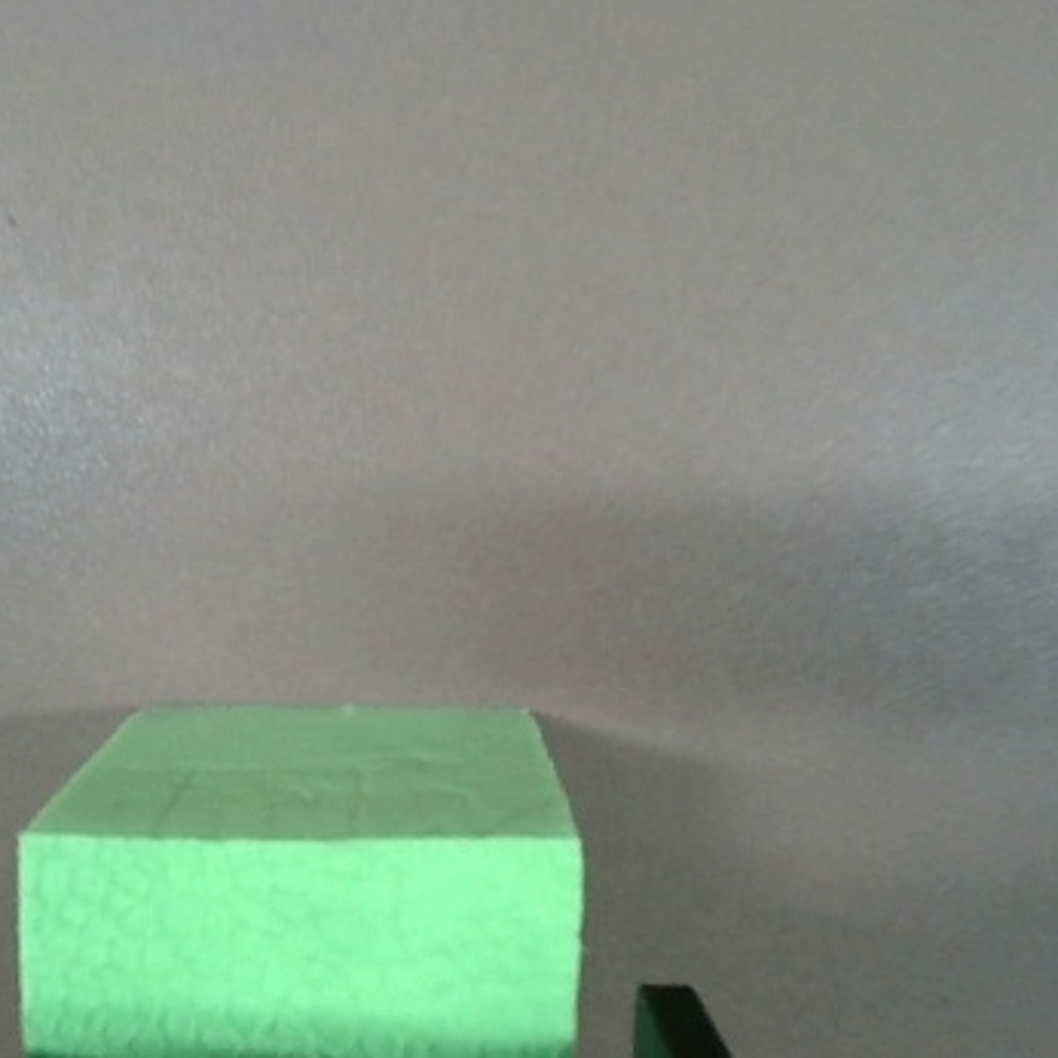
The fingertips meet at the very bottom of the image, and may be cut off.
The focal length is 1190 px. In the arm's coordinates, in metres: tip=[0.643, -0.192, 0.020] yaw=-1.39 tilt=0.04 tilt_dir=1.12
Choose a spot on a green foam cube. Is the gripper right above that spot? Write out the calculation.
Green foam cube: at (298, 1028)
Where the gripper would land: (308, 1048)
Error right in the picture ≈ 0.003 m
Error up in the picture ≈ 0.019 m
Picture right, in the arm's axes = (cos(yaw), sin(yaw)) = (cos(-1.39), sin(-1.39)) = (0.180, -0.984)
Picture up, in the arm's axes = (-sin(yaw), cos(yaw)) = (0.984, 0.180)
Move = error right * picture right + error up * picture up = 0.003 * (0.180, -0.984) + 0.019 * (0.984, 0.180) = (0.019, 0.000) m
Goal = tip + move = (0.643, -0.192) + (0.019, 0.000) = (0.662, -0.192) m
Distance to move = sqrt(0.019^2 + 0.000^2) = 0.019 m
Lined up (within 0.02 m)? 0.019 < 0.02, so yes
